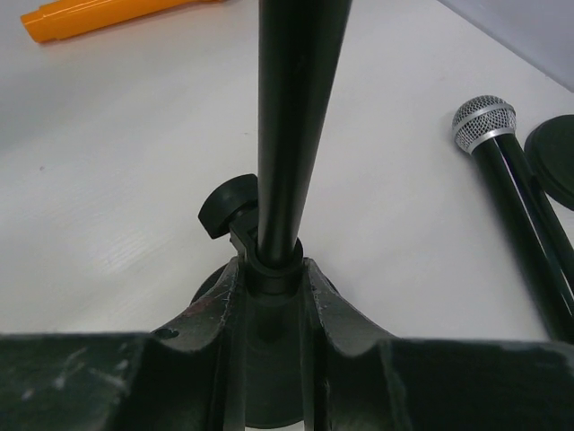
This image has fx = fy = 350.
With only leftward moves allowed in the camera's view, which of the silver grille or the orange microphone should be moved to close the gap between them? the silver grille
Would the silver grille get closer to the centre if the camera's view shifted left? no
